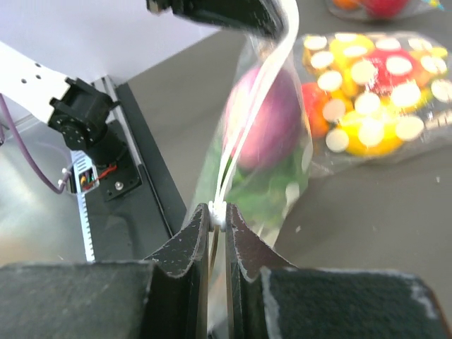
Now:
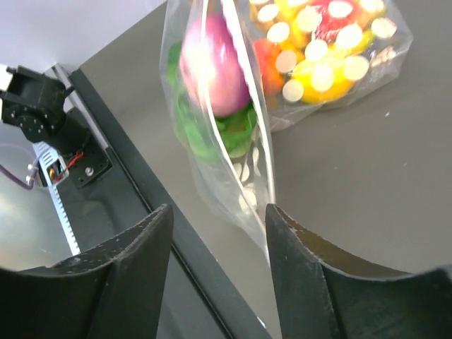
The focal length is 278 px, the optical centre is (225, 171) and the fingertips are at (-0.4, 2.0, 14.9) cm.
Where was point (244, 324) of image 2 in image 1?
out of view
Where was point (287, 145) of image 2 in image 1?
[323, 194]
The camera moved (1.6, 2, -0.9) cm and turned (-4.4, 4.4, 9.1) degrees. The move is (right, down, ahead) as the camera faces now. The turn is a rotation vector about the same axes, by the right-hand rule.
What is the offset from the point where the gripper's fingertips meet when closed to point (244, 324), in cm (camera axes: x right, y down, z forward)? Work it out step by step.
Same point in image 1: out of view, so can't triangulate
Depth by eye ≈ 31.0 cm
Right of the camera ≈ 2.0 cm
Down from the camera ≈ 17.2 cm
From the fingertips = (right, down, depth) − fingertips = (2.0, 17.2, 31.0) − (-0.4, 2.0, 14.9) = (2.4, 15.2, 16.1) cm
Would the fingertips close on that exact spot? no
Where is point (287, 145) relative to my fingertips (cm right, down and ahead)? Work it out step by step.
Same point in image 1: (323, 194)
Lens distortion: small
With the camera's turn undone = (323, 194) rotated by (4.4, -4.4, -9.1) degrees = (300, 159)
Disparity in y = 159 − 145 = 14 px
Pixels from centre = 159 − 171 = -12 px
Depth = (focal length × move down − pixels from centre × move ahead) / disparity = (278 × 2 − (-12) × (-0.9)) / 14 = (556 − 10.8) / 14 = 545.2 / 14 = 38.9 cm
Right of the camera ≈ 8.7 cm
Down from the camera ≈ -3.8 cm
From the fingertips = (right, down, depth) − fingertips = (8.7, -3.8, 38.9) − (-0.4, 2.0, 14.9) = (9.1, -5.8, 24.0) cm
Would the fingertips close on that exact spot? no
